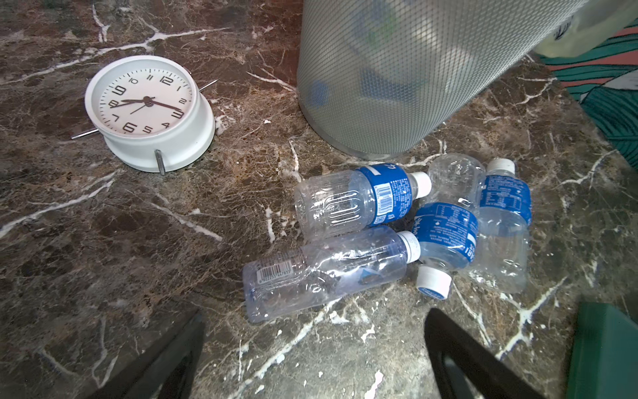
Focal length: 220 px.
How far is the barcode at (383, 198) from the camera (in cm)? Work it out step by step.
Physical span ≈ 2.9 cm
Endpoints: (382, 184), (385, 213)
Apparent span = √((385 - 382)² + (213 - 184)²) = 29 px
Distance from the camera = focal length · physical span / apparent span = 220 · 2.9 / 29 = 22.0 cm
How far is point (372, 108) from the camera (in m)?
0.235
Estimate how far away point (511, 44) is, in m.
0.164
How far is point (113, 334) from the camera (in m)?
0.199
